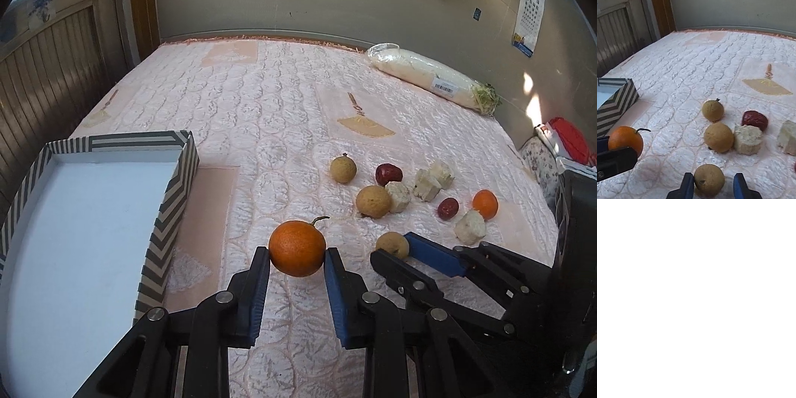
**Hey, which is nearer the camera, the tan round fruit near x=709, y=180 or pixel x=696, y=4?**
tan round fruit near x=709, y=180

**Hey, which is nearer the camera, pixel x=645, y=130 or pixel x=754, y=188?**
pixel x=754, y=188

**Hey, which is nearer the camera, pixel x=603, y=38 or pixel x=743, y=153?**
pixel x=743, y=153

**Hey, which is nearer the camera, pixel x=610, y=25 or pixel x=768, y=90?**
pixel x=768, y=90

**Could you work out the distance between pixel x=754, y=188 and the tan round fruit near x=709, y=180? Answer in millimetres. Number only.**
40

